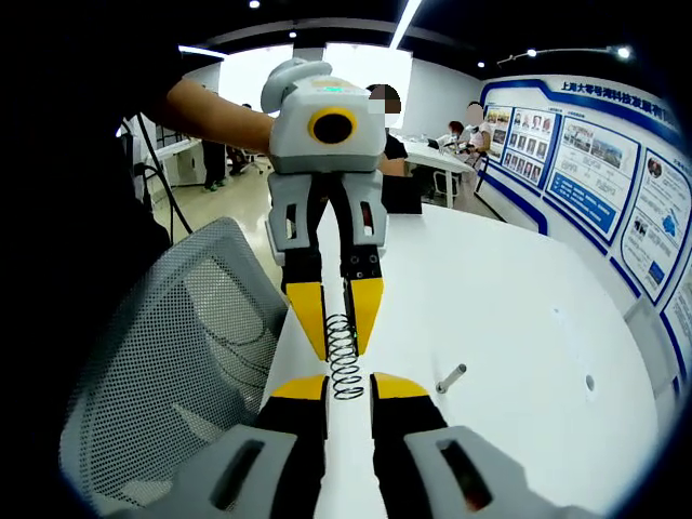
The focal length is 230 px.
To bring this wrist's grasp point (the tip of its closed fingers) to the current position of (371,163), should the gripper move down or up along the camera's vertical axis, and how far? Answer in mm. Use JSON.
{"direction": "up", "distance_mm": 135}

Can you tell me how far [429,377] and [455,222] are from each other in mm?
548

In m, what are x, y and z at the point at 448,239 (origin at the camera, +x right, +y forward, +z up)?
(0.261, 0.563, 0.075)

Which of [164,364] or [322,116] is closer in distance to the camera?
[322,116]

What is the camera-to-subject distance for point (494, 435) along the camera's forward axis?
7.33 inches

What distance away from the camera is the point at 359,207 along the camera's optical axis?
15.1 cm

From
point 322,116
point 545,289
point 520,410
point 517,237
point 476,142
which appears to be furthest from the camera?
point 476,142

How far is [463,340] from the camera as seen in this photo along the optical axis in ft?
1.025

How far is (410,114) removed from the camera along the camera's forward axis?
365.3cm

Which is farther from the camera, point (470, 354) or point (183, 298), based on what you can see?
point (470, 354)

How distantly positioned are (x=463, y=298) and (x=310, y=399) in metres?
0.383

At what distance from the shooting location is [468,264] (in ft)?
1.572

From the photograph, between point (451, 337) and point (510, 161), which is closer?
point (451, 337)

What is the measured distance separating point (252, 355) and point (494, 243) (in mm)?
676

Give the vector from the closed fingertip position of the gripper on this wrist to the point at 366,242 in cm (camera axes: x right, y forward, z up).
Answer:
(0.6, 2.0, 7.8)

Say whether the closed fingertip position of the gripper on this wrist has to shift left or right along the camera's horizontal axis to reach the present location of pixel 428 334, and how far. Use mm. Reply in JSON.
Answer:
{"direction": "right", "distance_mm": 114}

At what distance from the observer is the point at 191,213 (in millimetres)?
2264

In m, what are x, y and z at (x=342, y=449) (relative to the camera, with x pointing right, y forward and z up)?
(-0.008, 0.183, -0.190)

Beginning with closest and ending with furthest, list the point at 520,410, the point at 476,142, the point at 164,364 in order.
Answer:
the point at 164,364 → the point at 520,410 → the point at 476,142

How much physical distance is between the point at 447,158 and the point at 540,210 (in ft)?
4.549

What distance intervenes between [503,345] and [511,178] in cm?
340.6

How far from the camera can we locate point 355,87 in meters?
0.108

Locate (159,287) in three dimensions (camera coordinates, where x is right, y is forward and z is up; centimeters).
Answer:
(-19.3, 17.1, -2.0)

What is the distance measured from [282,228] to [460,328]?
0.317 meters

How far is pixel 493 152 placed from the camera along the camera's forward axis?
2.973 metres

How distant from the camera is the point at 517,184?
2.432 meters

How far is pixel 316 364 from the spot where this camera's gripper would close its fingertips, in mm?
158
